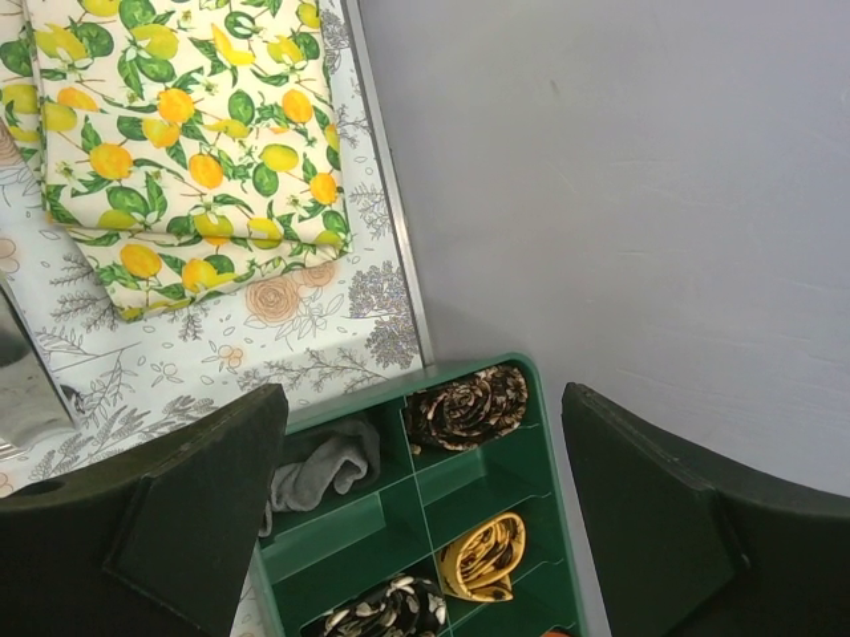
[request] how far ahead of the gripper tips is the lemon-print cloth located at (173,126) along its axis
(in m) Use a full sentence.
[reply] To be level with the lemon-print cloth located at (173,126), the gripper must still advance 0.222 m.
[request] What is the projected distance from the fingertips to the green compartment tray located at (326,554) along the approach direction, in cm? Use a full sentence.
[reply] The approach-axis offset between the TCP and the green compartment tray located at (326,554) is 3.8 cm.
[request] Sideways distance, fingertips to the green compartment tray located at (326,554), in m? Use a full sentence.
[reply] For the fingers to line up with the green compartment tray located at (326,554), the hand should shift 0.074 m left.
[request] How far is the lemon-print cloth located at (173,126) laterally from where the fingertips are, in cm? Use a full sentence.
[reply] The TCP must translate sideways to align with the lemon-print cloth located at (173,126), by 15.8 cm left.
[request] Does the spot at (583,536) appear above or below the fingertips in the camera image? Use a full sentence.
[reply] The spot at (583,536) appears below the fingertips in the camera image.
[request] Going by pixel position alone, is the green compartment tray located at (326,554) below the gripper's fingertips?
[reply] Yes.
